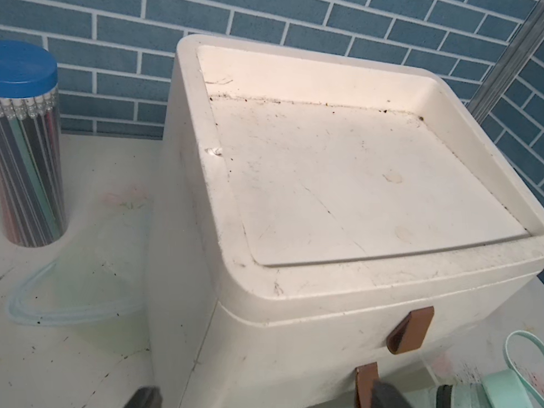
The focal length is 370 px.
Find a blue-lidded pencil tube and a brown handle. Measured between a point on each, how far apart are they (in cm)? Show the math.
Blue-lidded pencil tube: at (10, 66), depth ≈ 31.7 cm
Brown handle: at (407, 336), depth ≈ 24.4 cm
Gap in the image plane ≈ 35.9 cm
Depth gap = 31.7 - 24.4 = 7.3 cm
Distance = √(gap in the image plane² + depth gap²) = √(35.9² + 7.3²) = 36.6 cm
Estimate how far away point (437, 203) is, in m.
0.282
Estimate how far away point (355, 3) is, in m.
0.592
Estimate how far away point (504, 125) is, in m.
0.765
